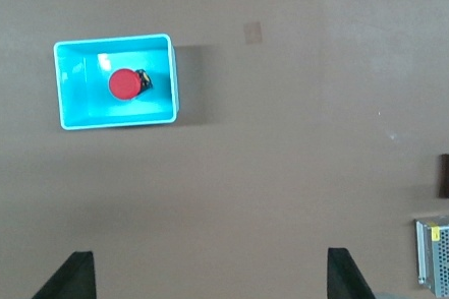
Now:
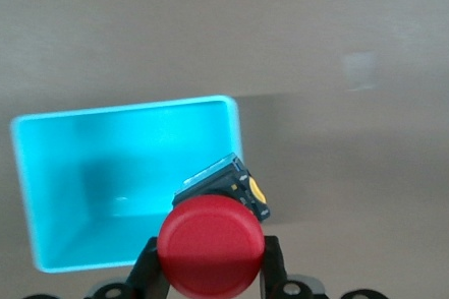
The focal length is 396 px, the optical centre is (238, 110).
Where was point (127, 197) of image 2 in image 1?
[113, 104]
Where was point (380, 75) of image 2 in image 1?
[263, 36]
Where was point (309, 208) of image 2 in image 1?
[221, 115]
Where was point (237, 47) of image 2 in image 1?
[181, 17]
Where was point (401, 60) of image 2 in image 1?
[276, 27]
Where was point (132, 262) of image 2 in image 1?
[113, 125]
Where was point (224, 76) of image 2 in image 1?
[173, 34]
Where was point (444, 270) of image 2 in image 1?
[304, 157]
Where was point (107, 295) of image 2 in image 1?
on the gripper
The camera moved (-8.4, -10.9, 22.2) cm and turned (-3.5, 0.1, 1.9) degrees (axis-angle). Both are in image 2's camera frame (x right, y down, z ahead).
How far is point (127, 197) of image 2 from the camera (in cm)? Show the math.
In image 1: (113, 104)
Lens distortion: small
With the camera's turn undone = (113, 104) rotated by (3.5, -0.1, -1.9) degrees = (111, 84)
Parallax in y = 84 - 197 = -113 px
Pixels from centre = 84 - 110 = -26 px
Depth = (focal length × move down - pixels from centre × move ahead) / parallax = (396 × (-10.9) - (-26) × 22.2) / (-113) = (-4316.4 - (-577.2)) / (-113) = -3739.2 / (-113) = 33.1 cm
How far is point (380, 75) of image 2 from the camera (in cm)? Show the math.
In image 1: (263, 36)
Lens distortion: small
With the camera's turn undone = (263, 36) rotated by (3.5, -0.1, -1.9) degrees = (260, 10)
Parallax in x = 260 - 380 = -120 px
Pixels from centre = 260 - 238 = 22 px
Depth = (focal length × move right - pixels from centre × move ahead) / parallax = (396 × (-8.4) - 22 × 22.2) / (-120) = (-3326.4 - 488.4) / (-120) = -3814.8 / (-120) = 31.8 cm
